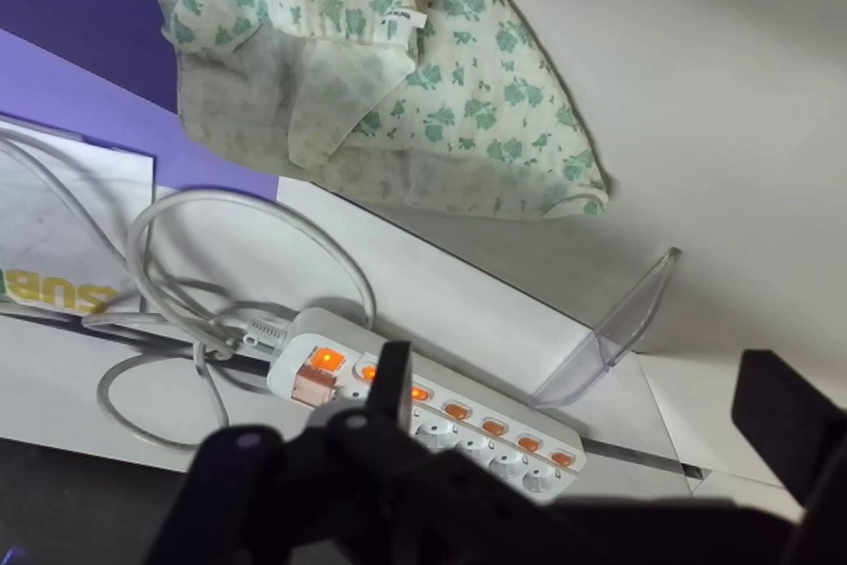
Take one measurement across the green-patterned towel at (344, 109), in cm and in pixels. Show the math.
True span: about 26.2 cm
Edge pixels: (179, 109), (572, 109)
Span in the image = 572 - 179 = 393 px
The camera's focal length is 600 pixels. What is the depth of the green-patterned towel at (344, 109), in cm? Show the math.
Depth = focal length * true span / span in the image = 600 * 26.2 / 393 = 40.0 cm
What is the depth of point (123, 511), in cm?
59.2
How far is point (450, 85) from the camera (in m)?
0.418
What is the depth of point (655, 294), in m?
0.497
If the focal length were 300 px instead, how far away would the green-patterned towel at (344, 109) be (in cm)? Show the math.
Depth = focal length * true span / span in the image = 300 * 26.2 / 393 = 20.0 cm
